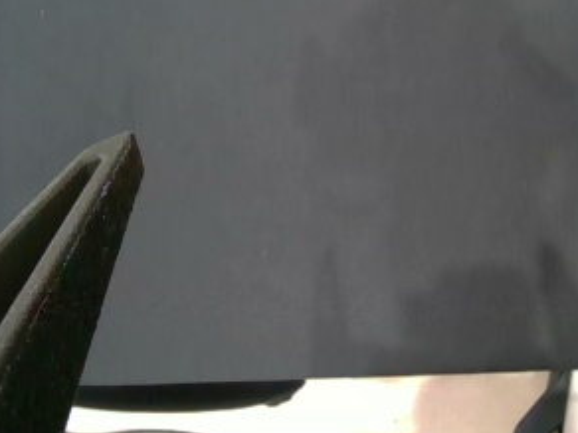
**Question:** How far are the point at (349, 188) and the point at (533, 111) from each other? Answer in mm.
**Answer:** The vector from the point at (349, 188) to the point at (533, 111) has a length of 96 millimetres.

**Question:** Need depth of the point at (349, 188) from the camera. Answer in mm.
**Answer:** Seen from the camera, the point at (349, 188) lies at a depth of 319 millimetres.

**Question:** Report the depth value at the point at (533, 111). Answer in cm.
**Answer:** From the viewpoint of this photo, the point at (533, 111) is 30 centimetres away.

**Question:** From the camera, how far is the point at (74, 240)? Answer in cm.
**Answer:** Relative to the camera, the point at (74, 240) sits at a depth of 10 centimetres.

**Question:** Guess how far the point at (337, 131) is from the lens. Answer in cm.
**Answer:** The camera is separated from the point at (337, 131) by 32 centimetres.

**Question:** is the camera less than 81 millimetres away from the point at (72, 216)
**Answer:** no

